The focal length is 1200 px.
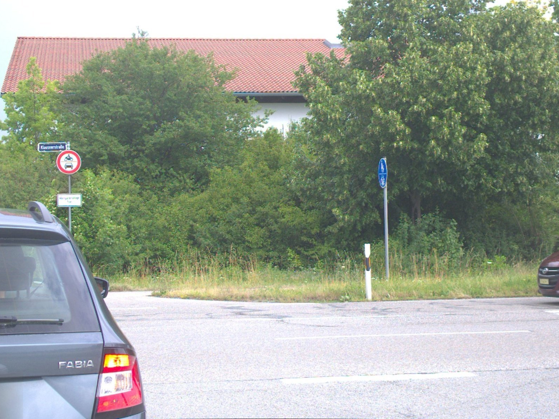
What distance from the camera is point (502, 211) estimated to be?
3423 centimetres

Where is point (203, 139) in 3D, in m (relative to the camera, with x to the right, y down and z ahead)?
(-2.34, -2.12, 36.70)

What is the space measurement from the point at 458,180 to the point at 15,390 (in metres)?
27.4

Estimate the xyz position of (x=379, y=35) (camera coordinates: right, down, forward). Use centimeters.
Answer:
(265, -458, 3163)

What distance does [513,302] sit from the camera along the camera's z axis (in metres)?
20.3

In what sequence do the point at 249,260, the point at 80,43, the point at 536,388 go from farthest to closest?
1. the point at 80,43
2. the point at 249,260
3. the point at 536,388

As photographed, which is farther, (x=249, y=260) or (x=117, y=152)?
(x=117, y=152)

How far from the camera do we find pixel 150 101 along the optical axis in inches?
1396

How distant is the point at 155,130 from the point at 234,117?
98.0 inches

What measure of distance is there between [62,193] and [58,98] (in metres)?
6.90

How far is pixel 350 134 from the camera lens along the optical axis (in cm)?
2956

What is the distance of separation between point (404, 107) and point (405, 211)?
5.00 metres

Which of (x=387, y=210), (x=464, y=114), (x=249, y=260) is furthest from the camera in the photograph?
(x=249, y=260)

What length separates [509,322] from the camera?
15928mm

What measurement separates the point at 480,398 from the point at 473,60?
2078 cm

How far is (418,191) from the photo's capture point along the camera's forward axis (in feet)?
103

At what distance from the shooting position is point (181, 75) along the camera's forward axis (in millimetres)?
35762

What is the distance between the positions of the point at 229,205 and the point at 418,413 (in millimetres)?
25417

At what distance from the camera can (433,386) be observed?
963cm

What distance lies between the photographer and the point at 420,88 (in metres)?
28.7

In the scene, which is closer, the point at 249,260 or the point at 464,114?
the point at 464,114

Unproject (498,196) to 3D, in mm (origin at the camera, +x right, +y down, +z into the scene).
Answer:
(5879, -354, 32289)
